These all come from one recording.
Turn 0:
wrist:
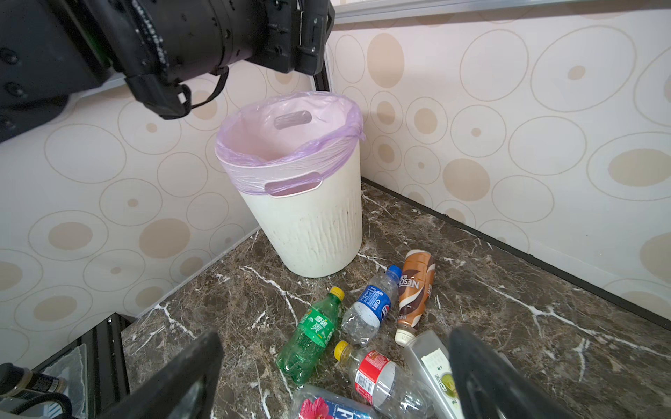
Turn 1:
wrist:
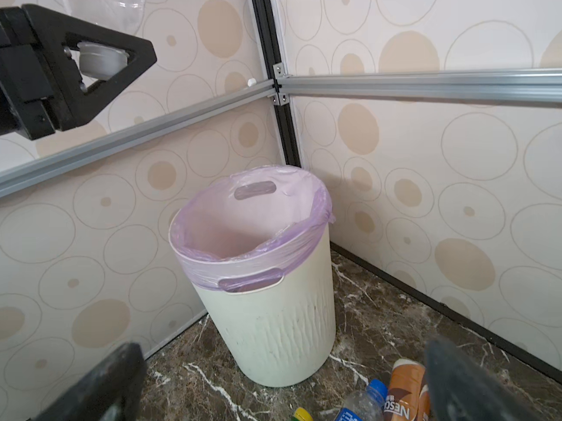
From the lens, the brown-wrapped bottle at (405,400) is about 43.2 cm away.
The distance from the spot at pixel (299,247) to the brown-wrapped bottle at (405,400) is 26.0 cm.
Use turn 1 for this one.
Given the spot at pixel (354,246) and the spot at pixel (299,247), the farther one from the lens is the spot at pixel (354,246).
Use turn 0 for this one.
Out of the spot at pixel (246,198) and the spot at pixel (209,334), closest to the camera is the spot at pixel (209,334).
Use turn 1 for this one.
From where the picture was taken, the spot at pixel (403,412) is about 42.4 cm away.
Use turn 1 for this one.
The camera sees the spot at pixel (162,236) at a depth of 65.9 cm.
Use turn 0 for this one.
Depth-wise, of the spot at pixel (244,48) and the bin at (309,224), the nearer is the spot at pixel (244,48).
